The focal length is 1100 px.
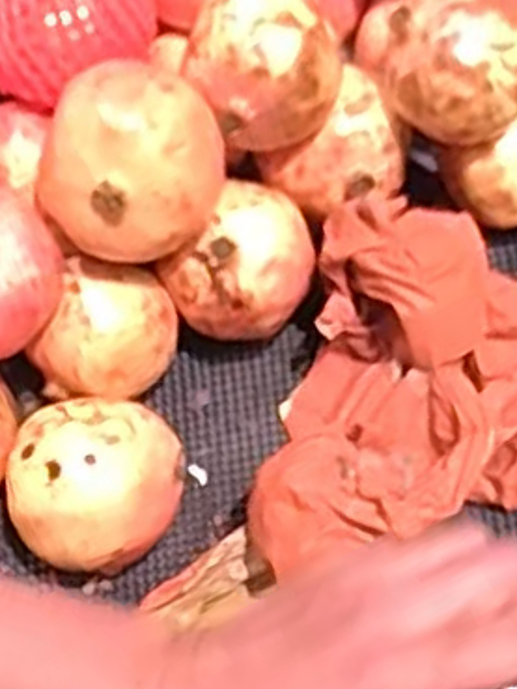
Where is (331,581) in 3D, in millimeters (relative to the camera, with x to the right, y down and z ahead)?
(23, 76, 348)

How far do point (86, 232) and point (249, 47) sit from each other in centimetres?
11.5

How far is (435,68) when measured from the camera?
547 mm

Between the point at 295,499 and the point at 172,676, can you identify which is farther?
the point at 295,499

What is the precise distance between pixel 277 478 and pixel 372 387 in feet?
0.309

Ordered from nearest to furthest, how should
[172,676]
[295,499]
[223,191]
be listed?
[172,676], [295,499], [223,191]

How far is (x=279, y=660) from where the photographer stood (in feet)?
1.090

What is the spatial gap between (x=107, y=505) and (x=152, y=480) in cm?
2.5

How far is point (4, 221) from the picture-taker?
0.518 meters

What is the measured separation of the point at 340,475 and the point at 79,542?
0.130 meters

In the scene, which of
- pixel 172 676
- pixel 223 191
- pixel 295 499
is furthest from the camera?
pixel 223 191

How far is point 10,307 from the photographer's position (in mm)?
515

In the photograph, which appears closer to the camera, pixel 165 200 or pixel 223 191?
pixel 165 200

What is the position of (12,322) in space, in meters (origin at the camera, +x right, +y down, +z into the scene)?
(-0.116, -0.010, 0.518)

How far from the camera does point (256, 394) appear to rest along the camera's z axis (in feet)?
2.049

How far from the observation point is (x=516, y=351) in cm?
57.6

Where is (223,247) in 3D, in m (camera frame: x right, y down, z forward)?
(-0.018, -0.048, 0.557)

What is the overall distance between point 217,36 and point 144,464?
0.206m

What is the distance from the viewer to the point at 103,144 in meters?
0.497

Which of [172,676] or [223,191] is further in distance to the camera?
[223,191]

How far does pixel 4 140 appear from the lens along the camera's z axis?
1.871 feet

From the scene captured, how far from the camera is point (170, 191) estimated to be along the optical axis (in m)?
0.510

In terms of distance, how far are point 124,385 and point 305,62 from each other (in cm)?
18.3
